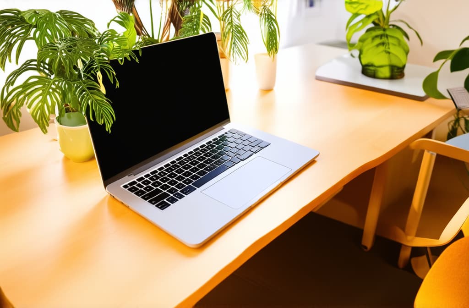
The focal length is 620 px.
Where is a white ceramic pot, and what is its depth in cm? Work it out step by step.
Position in the image: (74, 142)
Edge pixels: (54, 119), (89, 159)
Size in pixels = √((89 − 54)² + (159 − 119)²) = 53 px
Real size ≈ 9.2 cm
Distance = focal length × real size / size in pixels = 620 × 9.2 / 53 = 107.6 cm
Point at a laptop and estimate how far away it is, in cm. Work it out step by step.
Position in the image: (186, 143)
Edge pixels: (115, 60), (242, 212)
Size in pixels = √((242 − 115)² + (212 − 60)²) = 198 px
Real size ≈ 33.4 cm
Distance = focal length × real size / size in pixels = 620 × 33.4 / 198 = 104.6 cm
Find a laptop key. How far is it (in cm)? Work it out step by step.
Position in the image: (210, 175)
Edge pixels: (182, 192), (232, 162)
Size in pixels = √((232 − 182)² + (192 − 162)²) = 58 px
Real size ≈ 9.5 cm
Distance = focal length × real size / size in pixels = 620 × 9.5 / 58 = 101.6 cm
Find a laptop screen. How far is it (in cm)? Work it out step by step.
Position in the image: (160, 101)
Edge pixels: (97, 162), (217, 47)
Size in pixels = √((217 − 97)² + (162 − 47)²) = 166 px
Real size ≈ 28.5 cm
Distance = focal length × real size / size in pixels = 620 × 28.5 / 166 = 106.4 cm
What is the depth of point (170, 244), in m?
0.900
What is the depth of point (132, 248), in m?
0.893
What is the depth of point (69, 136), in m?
1.065
